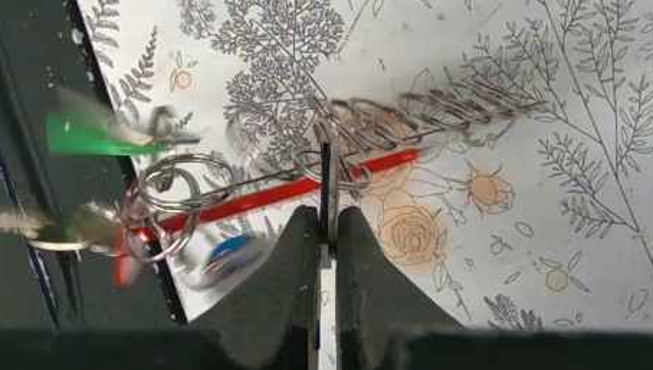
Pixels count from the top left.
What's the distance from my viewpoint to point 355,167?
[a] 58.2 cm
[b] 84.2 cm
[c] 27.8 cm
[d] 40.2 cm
c
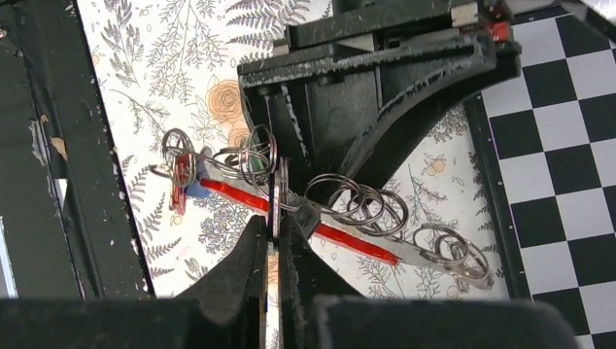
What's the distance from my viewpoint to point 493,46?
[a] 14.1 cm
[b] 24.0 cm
a
